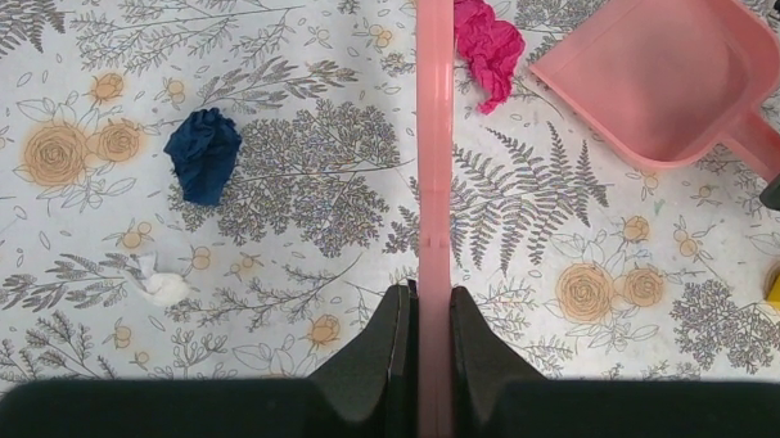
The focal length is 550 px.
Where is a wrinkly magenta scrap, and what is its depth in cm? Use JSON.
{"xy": [486, 36], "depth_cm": 37.5}
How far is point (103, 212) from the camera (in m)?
0.36
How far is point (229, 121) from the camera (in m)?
0.37
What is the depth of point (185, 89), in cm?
37.5
